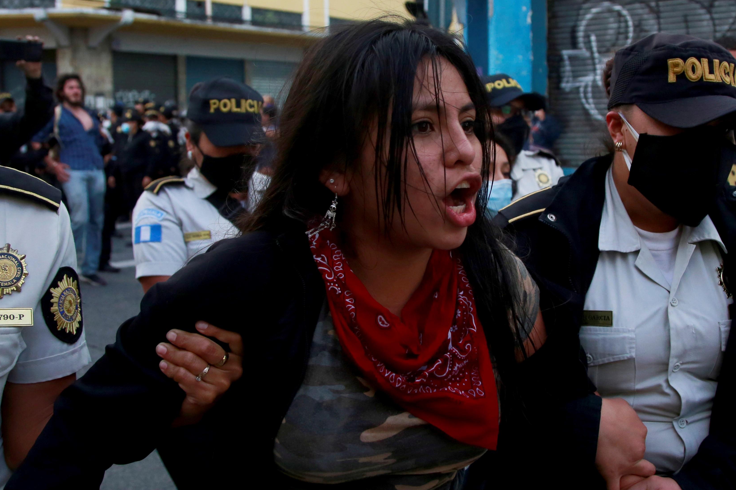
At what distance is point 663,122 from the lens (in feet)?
5.77

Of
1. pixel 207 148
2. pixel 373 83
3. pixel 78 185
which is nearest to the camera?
pixel 373 83

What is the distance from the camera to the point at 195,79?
23012 millimetres

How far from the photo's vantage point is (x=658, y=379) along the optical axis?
179cm

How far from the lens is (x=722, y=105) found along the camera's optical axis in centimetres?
174

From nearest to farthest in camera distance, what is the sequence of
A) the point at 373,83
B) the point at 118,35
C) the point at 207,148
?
the point at 373,83 < the point at 207,148 < the point at 118,35

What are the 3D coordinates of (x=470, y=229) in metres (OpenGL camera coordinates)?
(0.21, 0.03, -1.64)

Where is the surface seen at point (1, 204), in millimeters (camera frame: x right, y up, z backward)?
(-729, 84, -1732)

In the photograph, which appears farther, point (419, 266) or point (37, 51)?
point (37, 51)

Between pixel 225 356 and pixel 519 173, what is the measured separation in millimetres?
3271

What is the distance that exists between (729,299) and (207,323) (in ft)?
3.75

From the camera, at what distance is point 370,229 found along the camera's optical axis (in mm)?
1527

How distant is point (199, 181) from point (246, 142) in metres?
0.32

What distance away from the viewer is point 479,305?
1.58 meters

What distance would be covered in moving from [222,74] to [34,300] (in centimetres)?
2418

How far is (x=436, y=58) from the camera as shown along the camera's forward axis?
1.44m

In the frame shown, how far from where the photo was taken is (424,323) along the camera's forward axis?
151cm

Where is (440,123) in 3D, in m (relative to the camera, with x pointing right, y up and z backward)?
(0.13, 0.21, -1.43)

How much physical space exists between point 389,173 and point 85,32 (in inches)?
825

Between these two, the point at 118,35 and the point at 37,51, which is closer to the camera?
the point at 37,51

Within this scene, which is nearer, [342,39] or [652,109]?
[342,39]

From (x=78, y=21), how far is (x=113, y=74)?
1.60 metres

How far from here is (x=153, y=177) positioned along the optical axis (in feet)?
33.7
